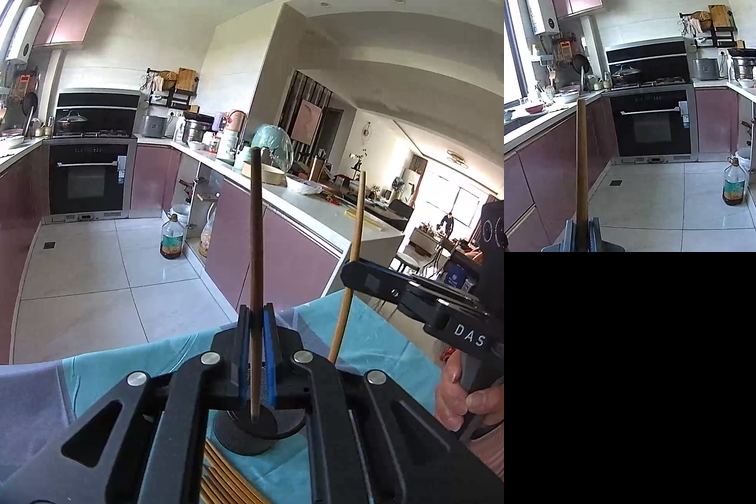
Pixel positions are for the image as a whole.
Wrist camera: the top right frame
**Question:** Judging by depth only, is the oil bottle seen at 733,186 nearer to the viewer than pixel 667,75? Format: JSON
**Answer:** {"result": true}

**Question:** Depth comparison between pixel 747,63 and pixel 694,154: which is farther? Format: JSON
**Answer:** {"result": "pixel 694,154"}

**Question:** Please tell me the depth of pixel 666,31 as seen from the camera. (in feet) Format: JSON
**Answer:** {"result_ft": 9}

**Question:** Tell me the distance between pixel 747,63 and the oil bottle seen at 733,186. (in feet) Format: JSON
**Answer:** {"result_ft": 3}

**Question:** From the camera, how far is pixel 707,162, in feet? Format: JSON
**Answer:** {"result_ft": 8}

